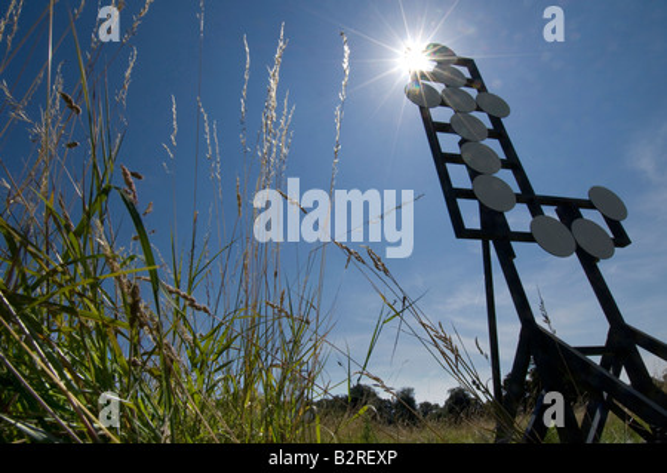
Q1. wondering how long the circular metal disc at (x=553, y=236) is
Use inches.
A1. close to 18.5 inches

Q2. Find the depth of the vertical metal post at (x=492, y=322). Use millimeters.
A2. 4559 millimeters.

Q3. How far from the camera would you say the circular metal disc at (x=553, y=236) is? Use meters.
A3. The circular metal disc at (x=553, y=236) sits about 4.810 meters away.

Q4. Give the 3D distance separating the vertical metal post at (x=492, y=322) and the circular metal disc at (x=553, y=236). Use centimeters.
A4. About 100.5 centimeters, straight-line.

